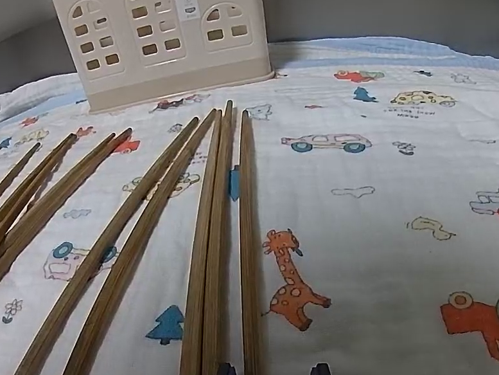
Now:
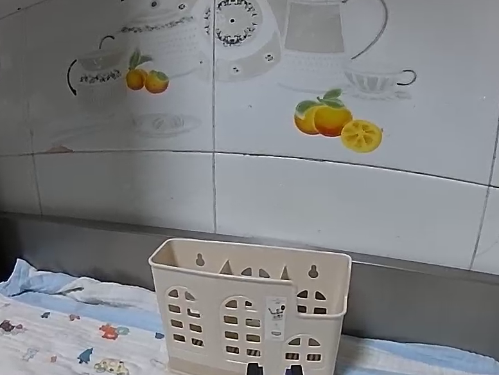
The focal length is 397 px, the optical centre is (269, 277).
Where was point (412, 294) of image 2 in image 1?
out of view
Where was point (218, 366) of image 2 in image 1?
[139, 80]
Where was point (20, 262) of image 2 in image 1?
out of view
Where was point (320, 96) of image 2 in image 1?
out of view
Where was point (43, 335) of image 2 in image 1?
out of view
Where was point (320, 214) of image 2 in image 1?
out of view
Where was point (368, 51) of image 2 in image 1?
out of view
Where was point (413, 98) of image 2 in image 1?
out of view
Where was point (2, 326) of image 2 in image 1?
out of view
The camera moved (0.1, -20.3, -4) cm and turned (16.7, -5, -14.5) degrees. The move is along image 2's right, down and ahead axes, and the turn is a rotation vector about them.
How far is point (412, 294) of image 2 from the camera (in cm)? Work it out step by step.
Same point in image 1: out of view, so can't triangulate
Depth by eye ~ 45.7 cm
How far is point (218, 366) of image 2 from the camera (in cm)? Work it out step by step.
Same point in image 1: (139, 80)
Lens distortion: too large to triangulate
Depth by eye ~ 42.1 cm
